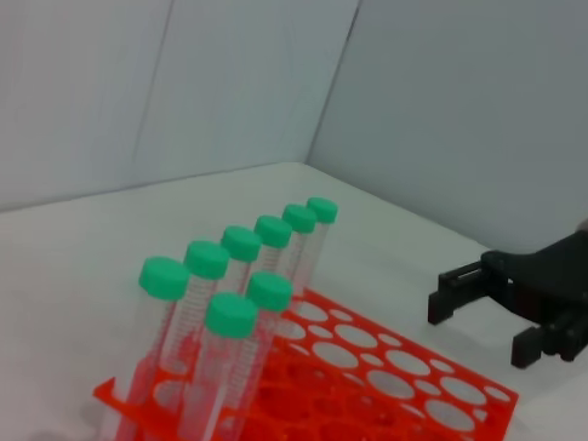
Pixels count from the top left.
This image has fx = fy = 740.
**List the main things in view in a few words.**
Green-capped tubes, red rack, black gripper, pale walls

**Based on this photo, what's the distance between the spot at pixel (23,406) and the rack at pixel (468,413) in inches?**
9.6 inches

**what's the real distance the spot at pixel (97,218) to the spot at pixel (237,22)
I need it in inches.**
10.5 inches

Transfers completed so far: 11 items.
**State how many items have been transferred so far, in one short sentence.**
So far, 11 items have been transferred.

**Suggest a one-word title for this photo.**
Tubes

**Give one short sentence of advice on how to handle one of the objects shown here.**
Grip a clear tube gently and lift it straight out along its length.

